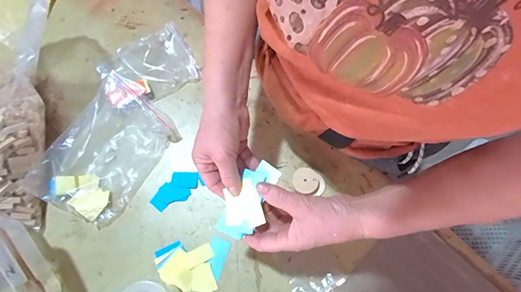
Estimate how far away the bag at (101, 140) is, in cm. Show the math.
Edges: (143, 87), (51, 204)
Real span ≈ 24.7 cm
Span in pixels = sqrt((143 - 51)^2 + (204 - 87)^2) = 149 px
Focal length ≈ 320 px
Depth = focal length * real span / span in pixels = 320 * 24.7 / 149 = 53.0 cm
